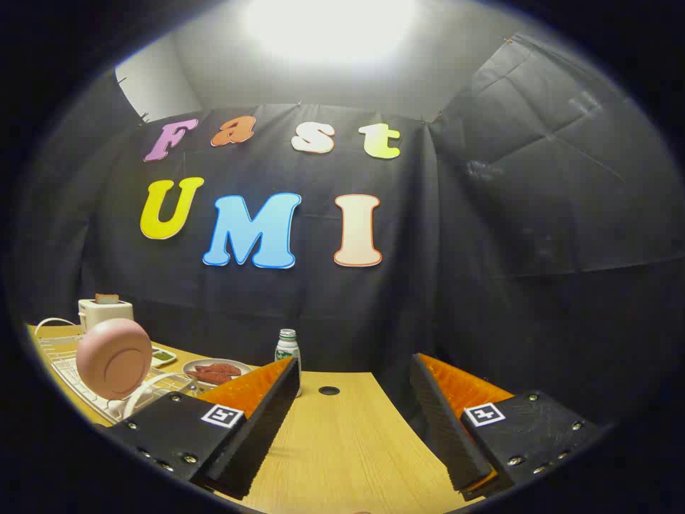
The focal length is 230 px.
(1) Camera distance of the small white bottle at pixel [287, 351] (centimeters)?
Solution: 45.9 centimetres
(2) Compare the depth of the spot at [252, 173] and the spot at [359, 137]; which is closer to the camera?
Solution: the spot at [252, 173]
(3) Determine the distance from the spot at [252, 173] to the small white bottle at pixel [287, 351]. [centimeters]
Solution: 77.9 centimetres
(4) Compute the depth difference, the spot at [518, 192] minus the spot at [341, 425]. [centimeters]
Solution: 18.7 centimetres
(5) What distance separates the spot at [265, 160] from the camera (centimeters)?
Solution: 87.8 centimetres
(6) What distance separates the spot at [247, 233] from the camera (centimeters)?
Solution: 77.7 centimetres
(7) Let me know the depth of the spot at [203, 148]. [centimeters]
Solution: 85.4 centimetres
